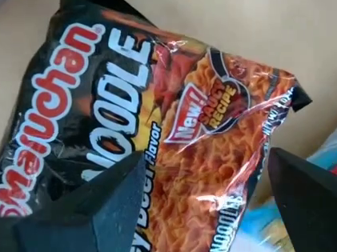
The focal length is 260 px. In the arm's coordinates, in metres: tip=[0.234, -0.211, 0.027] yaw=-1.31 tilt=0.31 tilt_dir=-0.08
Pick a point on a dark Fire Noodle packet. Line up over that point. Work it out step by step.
Dark Fire Noodle packet: at (115, 130)
Spot straight below the gripper: (202, 165)
Gap right in the image ~ -0.034 m
Gap up in the image ~ 0.016 m
Image right, in the arm's axes = (cos(yaw), sin(yaw)) = (cos(-1.31), sin(-1.31)) = (0.258, -0.966)
Image up, in the arm's axes = (-sin(yaw), cos(yaw)) = (0.966, 0.258)
Move = gap right * image right + gap up * image up = -0.034 * (0.258, -0.966) + 0.016 * (0.966, 0.258) = (0.007, 0.037) m
Target = tip + move = (0.234, -0.211) + (0.007, 0.037) = (0.241, -0.174) m
Length of the move = sqrt(0.007**2 + 0.037**2) = 0.038 m
Lined up already (within 0.02 m)? 0.038 >= 0.02, so no
